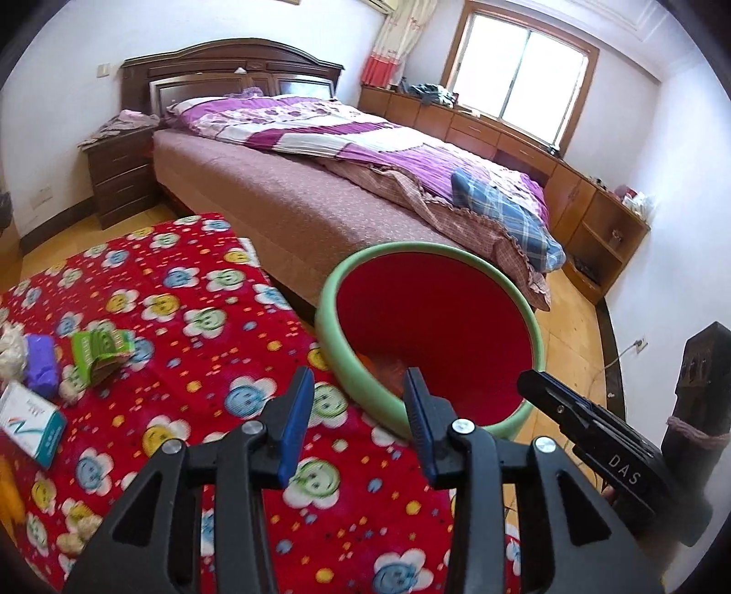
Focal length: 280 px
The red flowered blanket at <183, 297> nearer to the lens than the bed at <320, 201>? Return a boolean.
True
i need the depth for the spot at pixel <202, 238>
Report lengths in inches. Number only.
11.7
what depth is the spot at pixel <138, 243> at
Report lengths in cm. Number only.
26.6
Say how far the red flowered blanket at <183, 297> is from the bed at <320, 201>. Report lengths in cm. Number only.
52.6
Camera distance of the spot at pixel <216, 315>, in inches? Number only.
8.8
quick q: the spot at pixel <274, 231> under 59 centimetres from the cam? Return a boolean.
False
